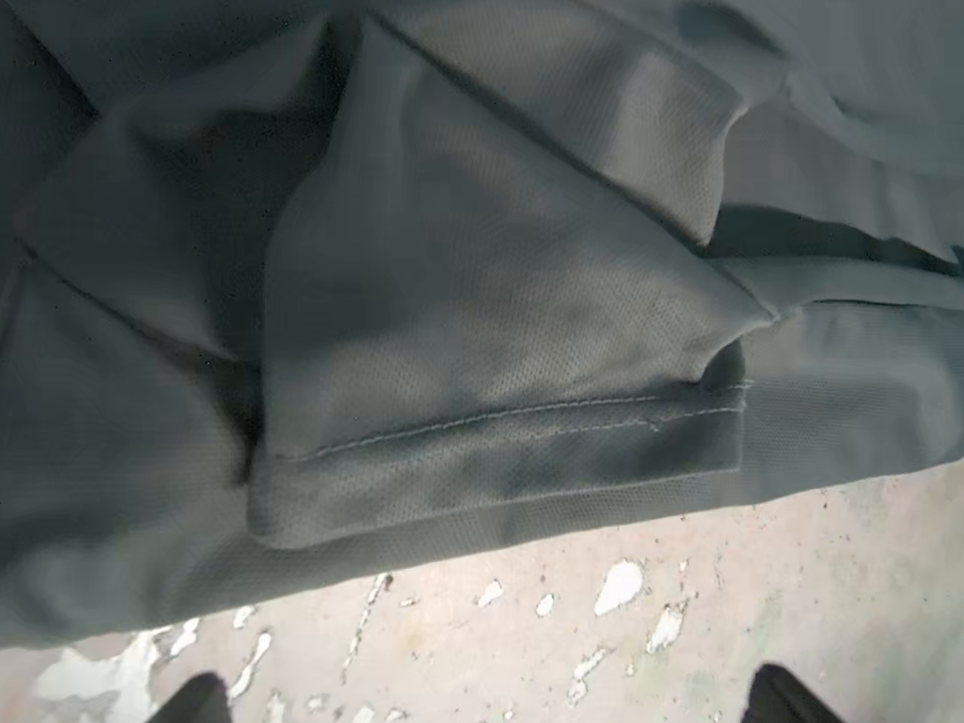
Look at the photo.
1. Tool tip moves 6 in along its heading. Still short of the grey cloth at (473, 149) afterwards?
no
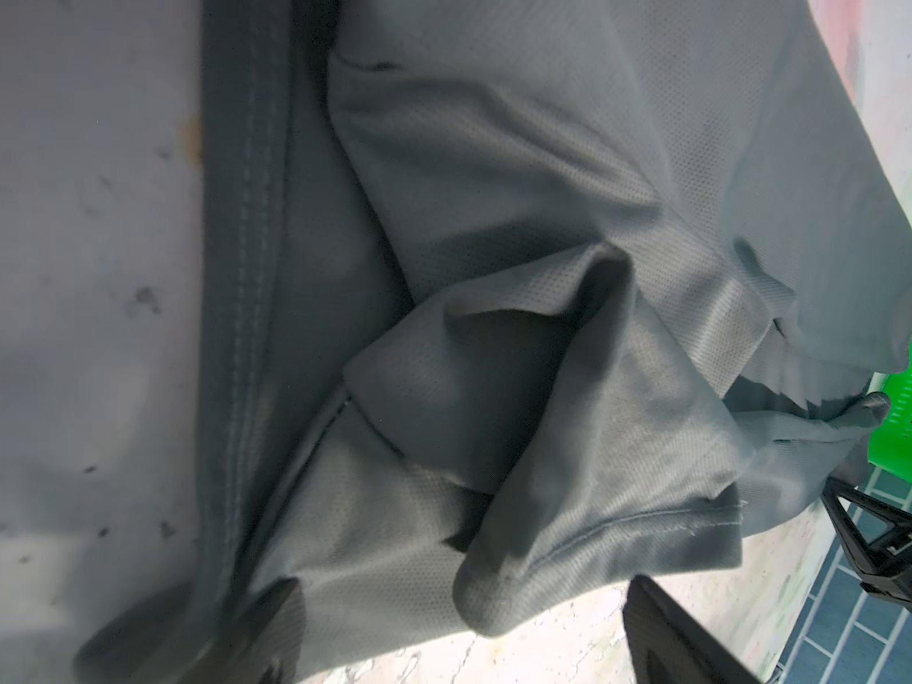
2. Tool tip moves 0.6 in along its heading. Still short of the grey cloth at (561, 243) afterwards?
yes
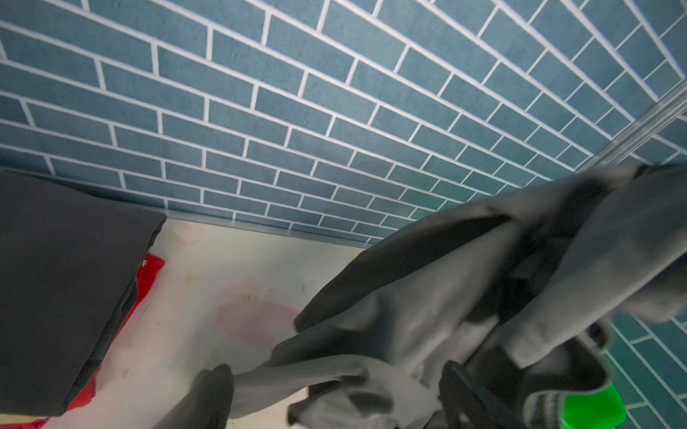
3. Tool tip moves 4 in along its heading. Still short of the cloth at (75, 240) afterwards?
yes
